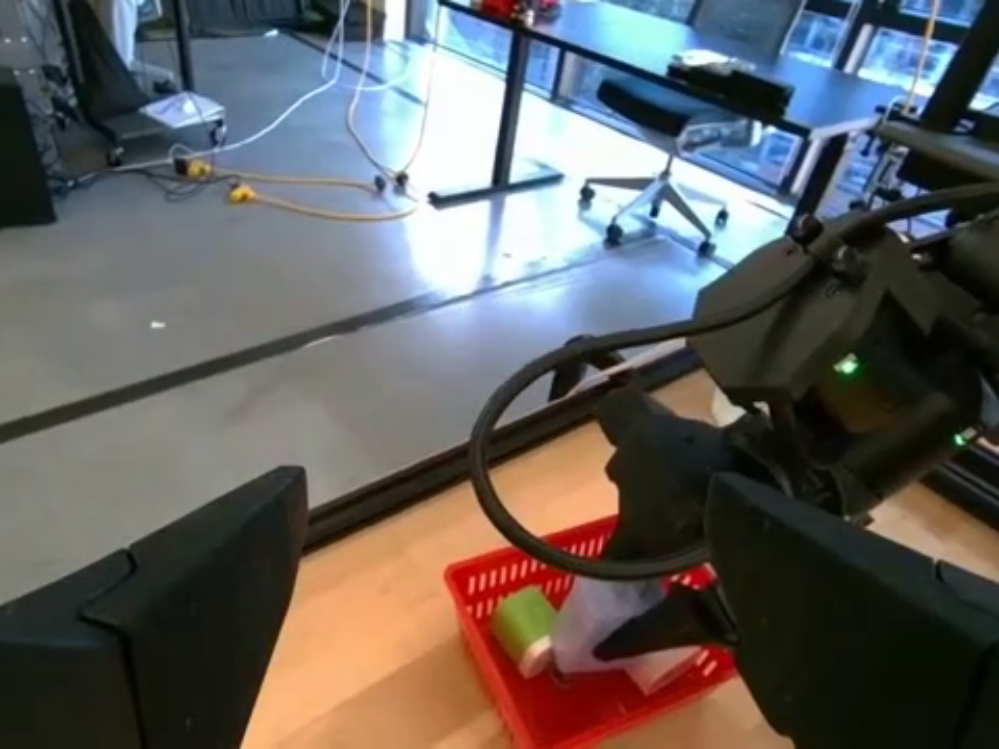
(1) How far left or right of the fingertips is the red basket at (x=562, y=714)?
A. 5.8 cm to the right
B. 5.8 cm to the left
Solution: A. 5.8 cm to the right
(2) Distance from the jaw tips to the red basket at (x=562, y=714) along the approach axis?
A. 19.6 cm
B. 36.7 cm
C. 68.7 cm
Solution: A. 19.6 cm
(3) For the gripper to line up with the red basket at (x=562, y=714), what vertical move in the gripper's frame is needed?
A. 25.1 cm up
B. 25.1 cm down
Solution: B. 25.1 cm down
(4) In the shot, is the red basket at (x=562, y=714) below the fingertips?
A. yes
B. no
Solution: A. yes
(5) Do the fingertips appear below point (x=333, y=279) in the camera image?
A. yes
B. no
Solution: A. yes
